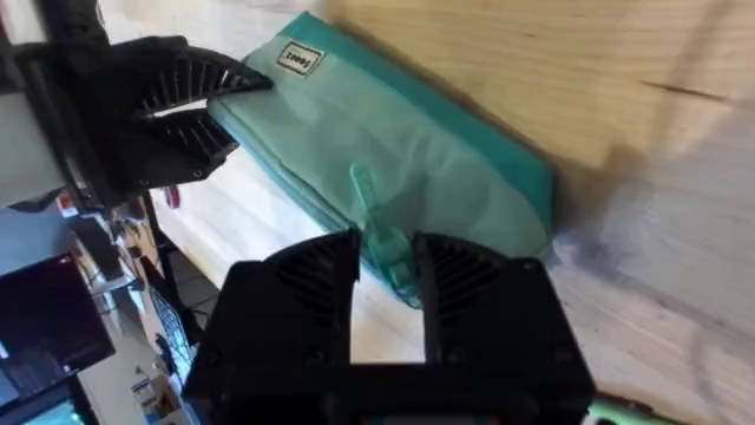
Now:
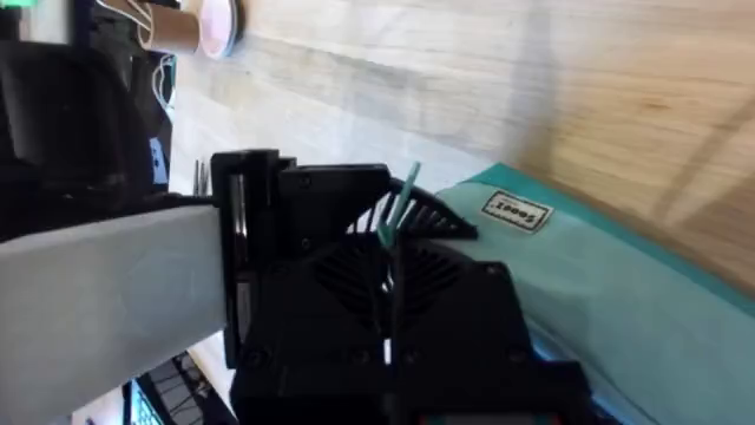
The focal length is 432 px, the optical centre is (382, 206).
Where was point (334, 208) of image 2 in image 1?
[127, 75]
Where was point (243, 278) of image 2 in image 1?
[61, 139]
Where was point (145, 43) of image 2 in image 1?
out of view
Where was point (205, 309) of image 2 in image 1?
[34, 165]
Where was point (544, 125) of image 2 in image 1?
out of view
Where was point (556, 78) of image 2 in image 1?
out of view
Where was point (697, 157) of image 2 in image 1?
out of view
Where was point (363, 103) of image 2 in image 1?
out of view
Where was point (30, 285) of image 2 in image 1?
out of view
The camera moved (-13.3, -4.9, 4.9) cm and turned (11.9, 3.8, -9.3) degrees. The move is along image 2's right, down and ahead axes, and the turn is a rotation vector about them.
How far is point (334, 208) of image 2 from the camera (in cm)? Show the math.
Match in image 1: (127, 75)
Lens distortion: small
Corrected for the turn = (127, 75) rotated by (-11.9, -3.8, 9.3) degrees = (118, 124)
Shift in x = 118 - 334 = -216 px
Pixels from centre = 118 - 382 = -264 px
Depth = (focal length * move right - pixels from centre * move ahead) / shift = (432 * (-13.3) - (-264) * 4.9) / (-216) = (-5745.6 - (-1293.6)) / (-216) = -4452 / (-216) = 20.6 cm
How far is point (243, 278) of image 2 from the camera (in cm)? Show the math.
Match in image 1: (61, 139)
Lens distortion: small
Corrected for the turn = (61, 139) rotated by (-11.9, -3.8, 9.3) degrees = (31, 173)
Shift in x = 31 - 243 = -212 px
Pixels from centre = 31 - 382 = -351 px
Depth = (focal length * move right - pixels from centre * move ahead) / shift = (432 * (-13.3) - (-351) * 4.9) / (-212) = (-5745.6 - (-1719.9)) / (-212) = -4025.7 / (-212) = 19.0 cm
